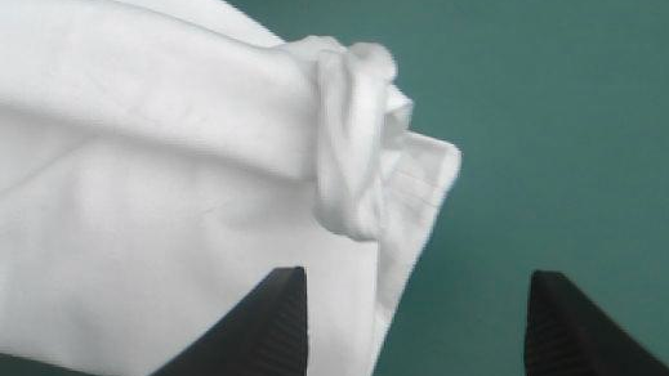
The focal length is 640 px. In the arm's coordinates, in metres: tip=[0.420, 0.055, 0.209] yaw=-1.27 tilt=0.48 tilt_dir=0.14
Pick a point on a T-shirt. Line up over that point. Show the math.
T-shirt: at (349, 139)
Going straight down, the gripper lands at: (387, 266)
Gap right in the image ≈ -0.014 m
Gap up in the image ≈ 0.038 m
Image right, in the arm's axes = (cos(yaw), sin(yaw)) = (cos(-1.27), sin(-1.27)) = (0.296, -0.955)
Image up, in the arm's axes = (-sin(yaw), cos(yaw)) = (0.955, 0.296)
Move = gap right * image right + gap up * image up = -0.014 * (0.296, -0.955) + 0.038 * (0.955, 0.296) = (0.032, 0.025) m
New position = tip + move = (0.420, 0.055) + (0.032, 0.025) = (0.452, 0.080) m
Length of the move = sqrt(0.032^2 + 0.025^2) = 0.041 m
Lined up already (within 0.02 m)? 0.041 >= 0.02, so no
